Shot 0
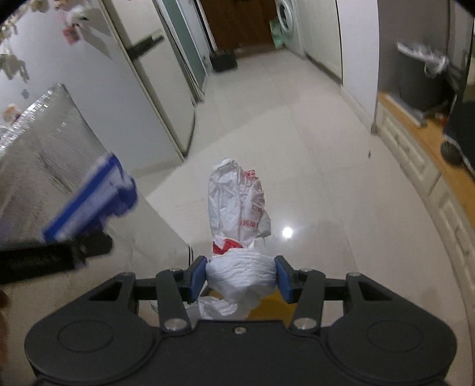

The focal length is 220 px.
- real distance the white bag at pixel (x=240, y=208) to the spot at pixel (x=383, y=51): 103.3 centimeters.
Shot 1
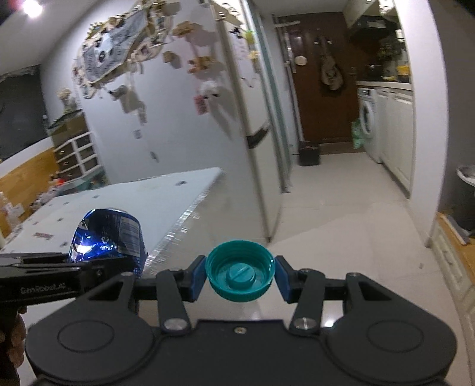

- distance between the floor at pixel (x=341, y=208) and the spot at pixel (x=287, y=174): 68.6 centimeters.
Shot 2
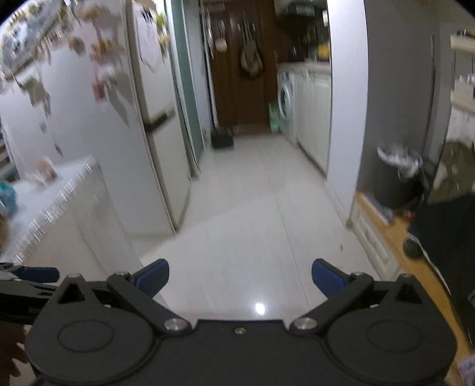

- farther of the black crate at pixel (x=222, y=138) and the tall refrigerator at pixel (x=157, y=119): The black crate.
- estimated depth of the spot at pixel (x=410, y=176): 78.8 centimeters.
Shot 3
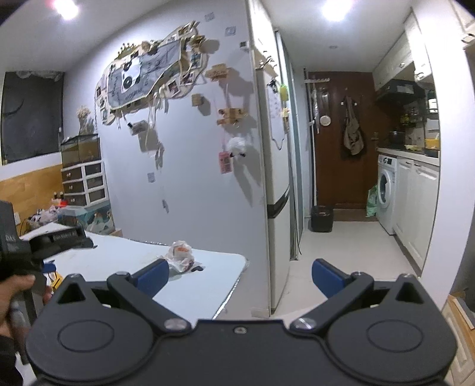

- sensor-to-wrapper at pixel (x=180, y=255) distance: 48.0 centimeters.
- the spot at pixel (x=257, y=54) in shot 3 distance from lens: 88.2 centimeters.
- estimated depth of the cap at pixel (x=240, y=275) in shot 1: 12.8 centimeters.
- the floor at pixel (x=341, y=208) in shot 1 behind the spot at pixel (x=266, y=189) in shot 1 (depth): 21.9 centimeters.
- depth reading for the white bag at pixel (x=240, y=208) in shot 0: 16.1 centimeters.
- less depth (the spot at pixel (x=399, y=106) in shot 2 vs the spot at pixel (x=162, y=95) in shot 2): The spot at pixel (x=399, y=106) in shot 2.
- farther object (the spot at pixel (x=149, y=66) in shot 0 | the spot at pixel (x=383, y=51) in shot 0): The spot at pixel (x=149, y=66) in shot 0.
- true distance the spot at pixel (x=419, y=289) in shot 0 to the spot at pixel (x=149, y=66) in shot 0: 148.7 centimeters.
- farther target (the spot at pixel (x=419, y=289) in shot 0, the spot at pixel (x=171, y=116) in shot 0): The spot at pixel (x=171, y=116) in shot 0.
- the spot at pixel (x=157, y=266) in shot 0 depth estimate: 58.7 centimeters.
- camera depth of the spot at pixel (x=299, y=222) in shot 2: 135.7 centimeters.
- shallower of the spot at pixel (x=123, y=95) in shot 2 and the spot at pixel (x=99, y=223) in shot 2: The spot at pixel (x=99, y=223) in shot 2.
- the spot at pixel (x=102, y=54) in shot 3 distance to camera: 109.9 centimeters.
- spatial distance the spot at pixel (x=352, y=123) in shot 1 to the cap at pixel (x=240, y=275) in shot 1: 306.8 centimeters.
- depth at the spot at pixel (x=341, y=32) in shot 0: 89.3 centimeters.
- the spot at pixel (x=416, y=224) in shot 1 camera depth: 118.4 centimeters.
